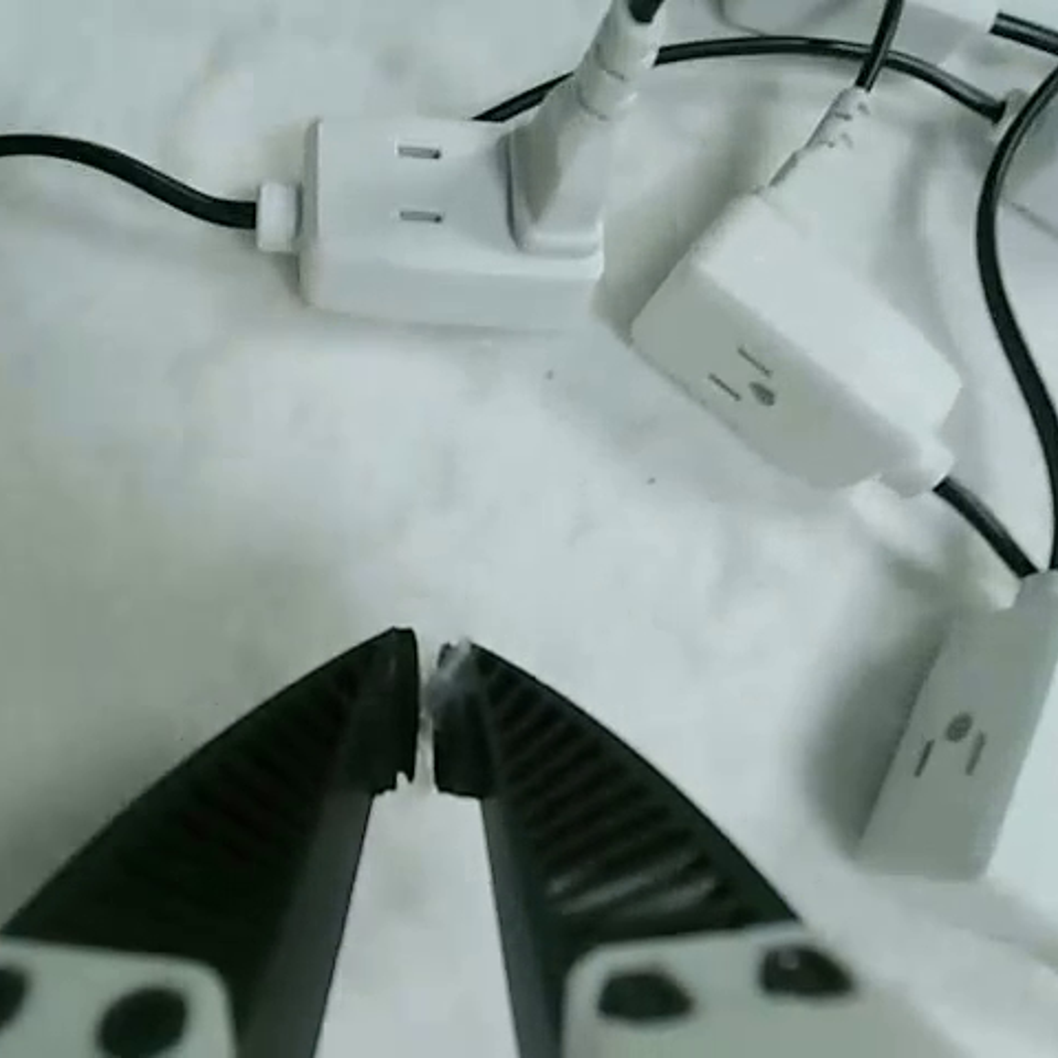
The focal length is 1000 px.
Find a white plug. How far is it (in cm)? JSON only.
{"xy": [761, 325], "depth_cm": 15.7}
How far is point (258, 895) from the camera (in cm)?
8.7
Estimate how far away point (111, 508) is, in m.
0.157
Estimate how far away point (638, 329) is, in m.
0.176
